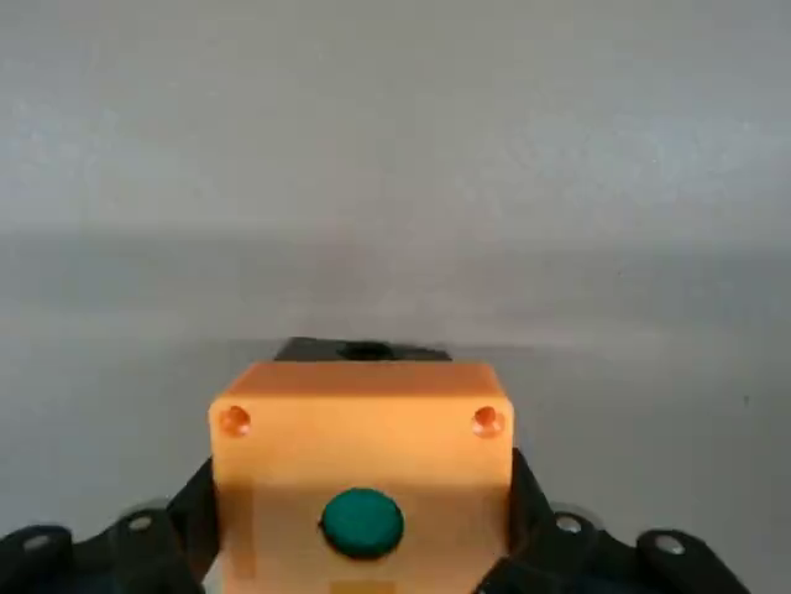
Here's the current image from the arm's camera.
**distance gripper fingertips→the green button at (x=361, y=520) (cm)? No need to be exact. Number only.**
3

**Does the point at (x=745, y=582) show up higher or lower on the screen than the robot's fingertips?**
lower

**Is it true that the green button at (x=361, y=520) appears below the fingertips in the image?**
yes

